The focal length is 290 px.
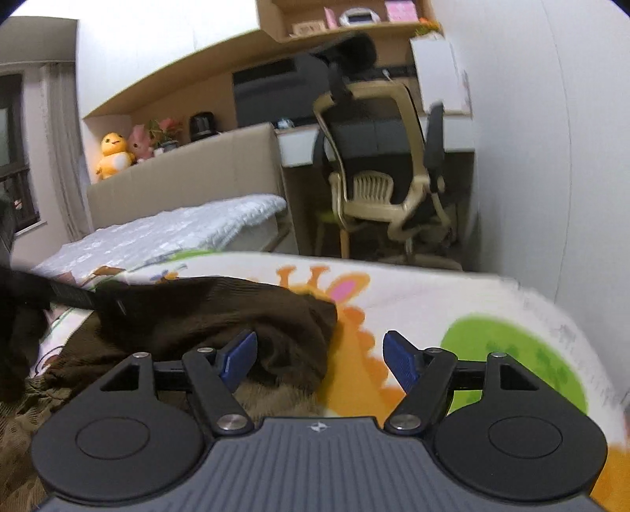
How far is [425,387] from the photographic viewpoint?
6.9 centimetres

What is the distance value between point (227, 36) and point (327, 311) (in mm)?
1553

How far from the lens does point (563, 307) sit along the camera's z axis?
1.891ft

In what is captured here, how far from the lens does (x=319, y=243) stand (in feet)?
5.87

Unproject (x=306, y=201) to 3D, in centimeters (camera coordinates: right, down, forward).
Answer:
(-7.4, -37.4, 161.1)

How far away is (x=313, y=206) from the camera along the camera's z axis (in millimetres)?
1623

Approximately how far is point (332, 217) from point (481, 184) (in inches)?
30.90

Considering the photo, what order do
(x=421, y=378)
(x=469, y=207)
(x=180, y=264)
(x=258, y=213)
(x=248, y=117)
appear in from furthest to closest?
(x=248, y=117), (x=469, y=207), (x=258, y=213), (x=180, y=264), (x=421, y=378)

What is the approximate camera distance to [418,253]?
54.00 inches

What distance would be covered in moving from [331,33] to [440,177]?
1170mm

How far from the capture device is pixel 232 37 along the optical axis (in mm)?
1119

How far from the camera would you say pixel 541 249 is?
693 mm

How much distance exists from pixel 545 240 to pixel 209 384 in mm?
917

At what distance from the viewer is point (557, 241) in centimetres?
59.5

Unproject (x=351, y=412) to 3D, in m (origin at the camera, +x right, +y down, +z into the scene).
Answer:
(0.023, 0.105, 0.196)

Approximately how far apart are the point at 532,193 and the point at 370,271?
0.72 m

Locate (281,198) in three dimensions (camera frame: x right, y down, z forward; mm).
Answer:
(-168, -307, 1270)

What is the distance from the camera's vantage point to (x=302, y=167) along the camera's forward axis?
1477 millimetres

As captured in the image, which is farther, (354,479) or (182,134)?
(182,134)

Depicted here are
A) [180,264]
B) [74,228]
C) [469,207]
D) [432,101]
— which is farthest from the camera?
[74,228]

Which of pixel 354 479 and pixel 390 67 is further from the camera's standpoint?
pixel 390 67

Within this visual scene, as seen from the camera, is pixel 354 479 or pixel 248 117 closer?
pixel 354 479

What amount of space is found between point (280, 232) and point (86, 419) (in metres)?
1.30
